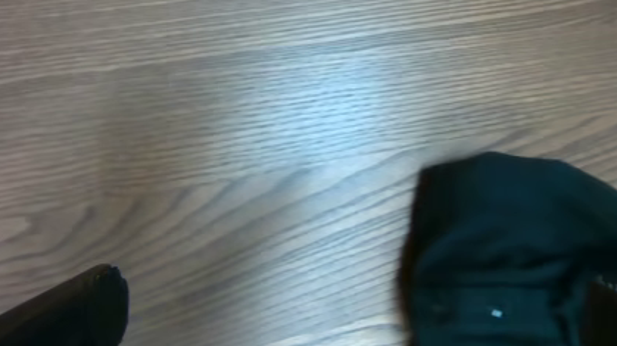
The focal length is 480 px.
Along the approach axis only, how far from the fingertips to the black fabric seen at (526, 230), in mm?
203mm.
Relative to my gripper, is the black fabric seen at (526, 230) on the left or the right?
Right.
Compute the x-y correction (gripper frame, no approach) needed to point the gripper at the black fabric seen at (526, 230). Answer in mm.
Right 122mm / down 147mm.
